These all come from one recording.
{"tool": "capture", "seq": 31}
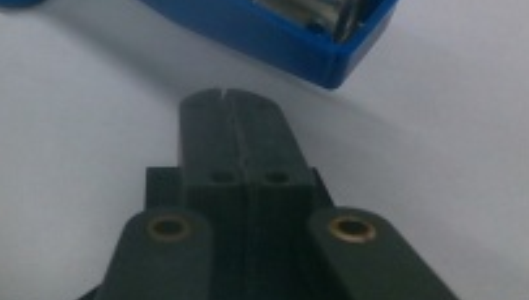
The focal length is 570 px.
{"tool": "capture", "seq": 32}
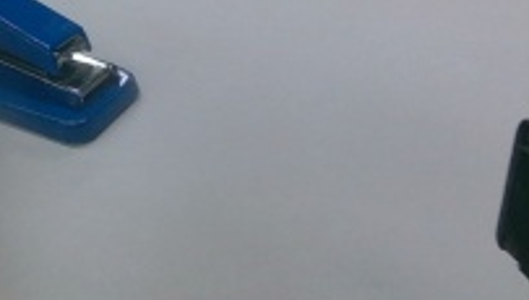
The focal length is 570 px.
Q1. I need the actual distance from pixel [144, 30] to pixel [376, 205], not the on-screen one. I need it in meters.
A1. 0.164

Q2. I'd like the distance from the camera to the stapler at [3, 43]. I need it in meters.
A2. 0.232

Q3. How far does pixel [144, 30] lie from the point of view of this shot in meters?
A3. 0.309

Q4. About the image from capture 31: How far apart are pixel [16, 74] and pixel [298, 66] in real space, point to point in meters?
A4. 0.071

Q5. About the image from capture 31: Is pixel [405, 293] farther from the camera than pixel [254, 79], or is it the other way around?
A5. pixel [254, 79]

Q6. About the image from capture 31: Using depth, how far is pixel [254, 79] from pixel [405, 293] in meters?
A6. 0.087

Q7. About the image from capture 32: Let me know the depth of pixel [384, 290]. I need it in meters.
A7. 0.193

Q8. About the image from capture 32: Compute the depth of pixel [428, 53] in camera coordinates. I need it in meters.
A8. 0.303

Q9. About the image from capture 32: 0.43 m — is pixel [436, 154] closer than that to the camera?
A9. Yes.

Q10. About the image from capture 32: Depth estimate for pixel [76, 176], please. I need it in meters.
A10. 0.221

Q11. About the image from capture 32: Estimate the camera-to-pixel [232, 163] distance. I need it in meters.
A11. 0.232

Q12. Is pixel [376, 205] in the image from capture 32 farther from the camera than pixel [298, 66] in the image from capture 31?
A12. Yes.

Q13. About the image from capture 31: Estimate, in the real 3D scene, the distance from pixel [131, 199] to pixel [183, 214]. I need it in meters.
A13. 0.052

